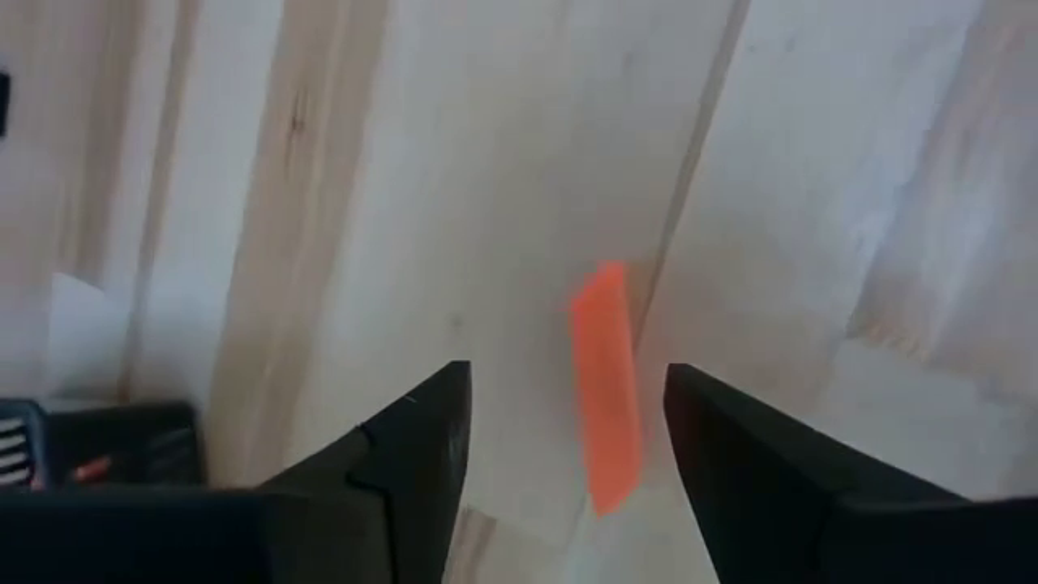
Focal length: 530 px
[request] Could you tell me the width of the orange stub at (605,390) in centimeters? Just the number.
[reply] 1.6
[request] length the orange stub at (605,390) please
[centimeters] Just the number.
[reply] 6.2
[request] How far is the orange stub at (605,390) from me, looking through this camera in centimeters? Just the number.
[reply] 13.7
